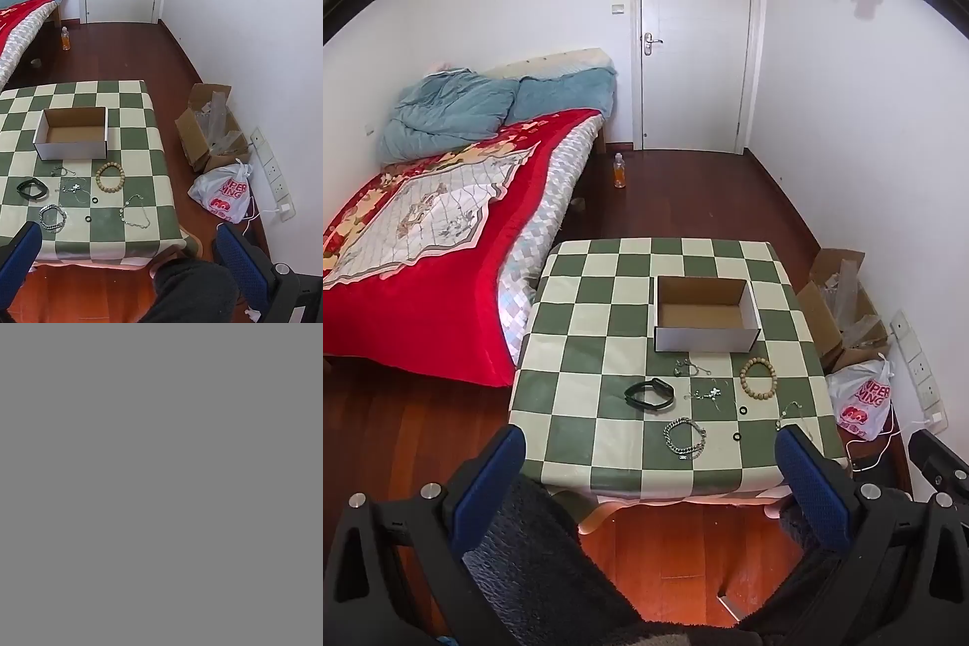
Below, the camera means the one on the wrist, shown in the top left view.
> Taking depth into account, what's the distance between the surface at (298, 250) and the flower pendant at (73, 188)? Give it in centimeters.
Around 86.2 cm
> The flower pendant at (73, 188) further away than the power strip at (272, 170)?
No
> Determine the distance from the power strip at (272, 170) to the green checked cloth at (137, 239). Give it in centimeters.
Around 71.1 cm
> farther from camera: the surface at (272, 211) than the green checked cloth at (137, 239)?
Yes
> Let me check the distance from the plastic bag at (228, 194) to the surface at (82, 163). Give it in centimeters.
Around 62.2 cm
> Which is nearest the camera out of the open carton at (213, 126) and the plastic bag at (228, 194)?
The plastic bag
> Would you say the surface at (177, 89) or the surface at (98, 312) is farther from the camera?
The surface at (177, 89)
